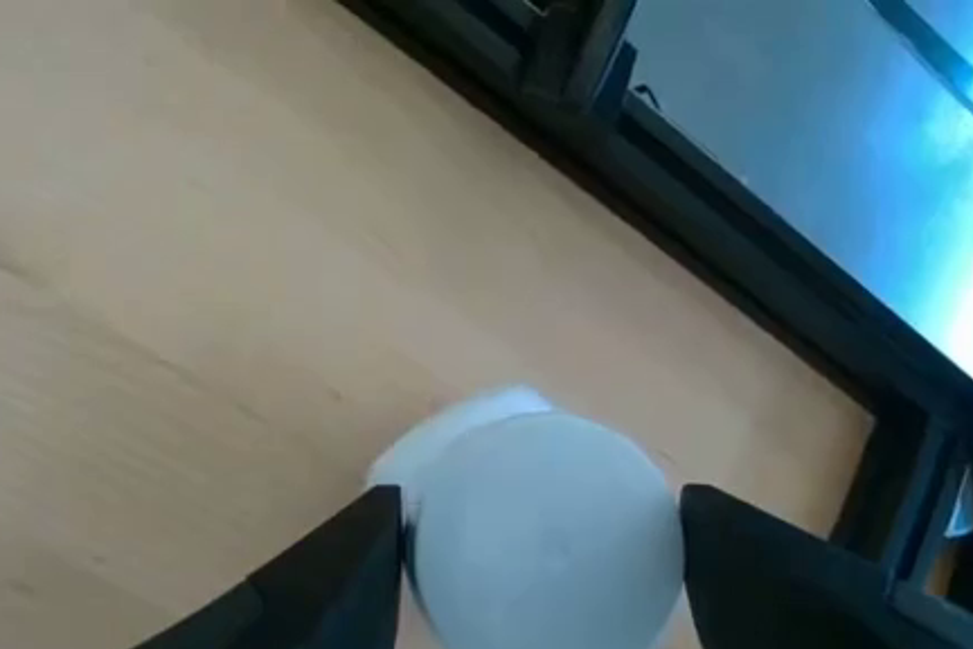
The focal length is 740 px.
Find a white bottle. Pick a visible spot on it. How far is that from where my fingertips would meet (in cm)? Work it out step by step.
Where the fingertips would meet: at (540, 531), depth ≈ 10.9 cm
White bottle: at (546, 553), depth ≈ 9.8 cm
Ahead = object depth - fingertip depth = 9.8 - 10.9 = -1.1 cm
Right of the fingertips ≈ 0.0 cm
Down from the fingertips ≈ 0.1 cm
Distance = sqrt(ahead^2 + right^2 + down^2) = sqrt((-1.1)^2 + 0.0^2 + 0.1^2) = 1.1 cm
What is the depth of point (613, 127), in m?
0.19
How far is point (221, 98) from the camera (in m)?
0.17
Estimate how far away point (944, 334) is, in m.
0.25
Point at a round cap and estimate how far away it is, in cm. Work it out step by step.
Location: (426, 566)
Opposite edges: (413, 554), (681, 554)
Apparent size = 681 - 413 = 268 px
Physical size ≈ 3.7 cm
Depth = focal length * physical size / apparent size = 740 * 3.7 / 268 = 10.2 cm
